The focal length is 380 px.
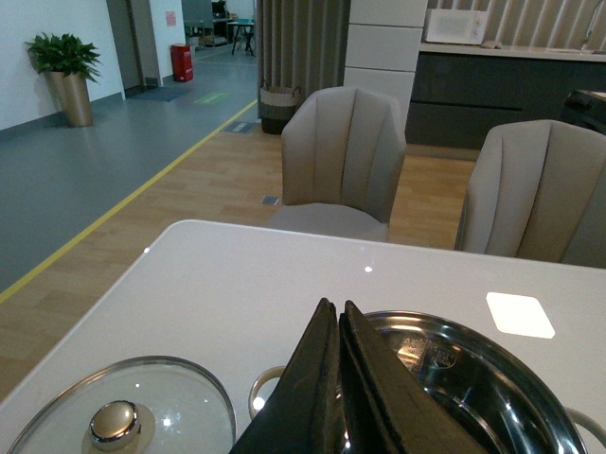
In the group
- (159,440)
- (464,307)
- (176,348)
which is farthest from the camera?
(464,307)

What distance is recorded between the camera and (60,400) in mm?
449

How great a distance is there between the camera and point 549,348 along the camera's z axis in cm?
56.7

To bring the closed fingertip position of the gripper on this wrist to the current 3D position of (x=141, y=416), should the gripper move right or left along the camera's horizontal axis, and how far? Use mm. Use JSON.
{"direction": "left", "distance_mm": 176}

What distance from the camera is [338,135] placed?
1.504 meters

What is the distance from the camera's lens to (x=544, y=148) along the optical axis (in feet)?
3.618

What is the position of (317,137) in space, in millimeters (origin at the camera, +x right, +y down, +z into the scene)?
(62, -381, 1518)

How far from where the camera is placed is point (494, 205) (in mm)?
1108

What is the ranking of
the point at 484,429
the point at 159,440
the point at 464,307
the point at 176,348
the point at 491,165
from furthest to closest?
the point at 491,165 > the point at 464,307 > the point at 176,348 > the point at 159,440 > the point at 484,429

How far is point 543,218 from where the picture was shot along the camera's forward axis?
3.761 feet

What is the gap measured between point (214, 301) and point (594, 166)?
111.5 centimetres

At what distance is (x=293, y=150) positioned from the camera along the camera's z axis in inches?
58.74

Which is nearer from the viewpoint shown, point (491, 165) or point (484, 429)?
point (484, 429)

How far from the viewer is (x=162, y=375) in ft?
1.630

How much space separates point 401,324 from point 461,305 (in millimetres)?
294

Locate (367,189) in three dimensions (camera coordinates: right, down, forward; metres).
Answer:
(0.265, -0.173, 1.529)

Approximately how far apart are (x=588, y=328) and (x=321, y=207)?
1106mm

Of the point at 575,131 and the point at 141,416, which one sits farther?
the point at 575,131

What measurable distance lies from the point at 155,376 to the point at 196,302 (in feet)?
0.522

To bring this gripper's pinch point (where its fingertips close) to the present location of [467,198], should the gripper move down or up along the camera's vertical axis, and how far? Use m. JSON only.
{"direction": "up", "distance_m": 0.121}

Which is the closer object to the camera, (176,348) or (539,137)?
(176,348)

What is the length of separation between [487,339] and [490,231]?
0.857 meters

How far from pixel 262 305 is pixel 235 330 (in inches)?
2.74

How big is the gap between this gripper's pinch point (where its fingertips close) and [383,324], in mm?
319

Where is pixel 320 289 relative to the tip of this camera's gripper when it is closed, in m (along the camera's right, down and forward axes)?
(0.023, 0.080, 0.569)

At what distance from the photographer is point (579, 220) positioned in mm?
1122

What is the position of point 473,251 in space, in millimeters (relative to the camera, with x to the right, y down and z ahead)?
(521, 56, 1143)
